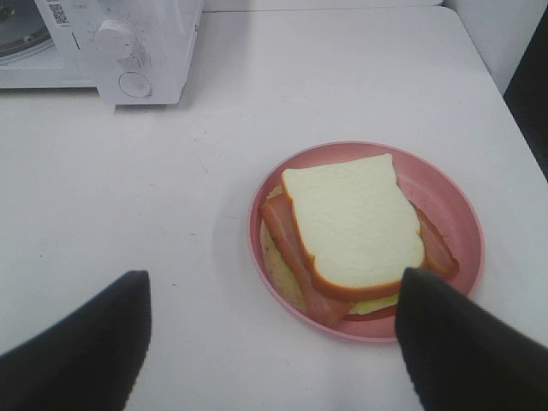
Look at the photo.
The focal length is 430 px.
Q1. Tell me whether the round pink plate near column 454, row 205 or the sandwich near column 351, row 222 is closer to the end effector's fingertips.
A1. The nearer one: the sandwich.

